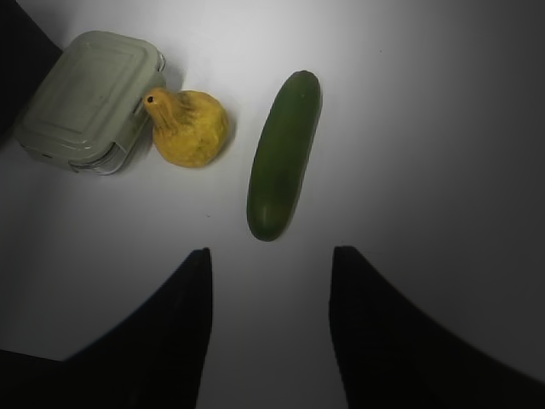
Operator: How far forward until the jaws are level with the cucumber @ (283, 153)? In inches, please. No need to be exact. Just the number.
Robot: 10
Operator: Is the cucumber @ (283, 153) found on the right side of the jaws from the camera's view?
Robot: Yes
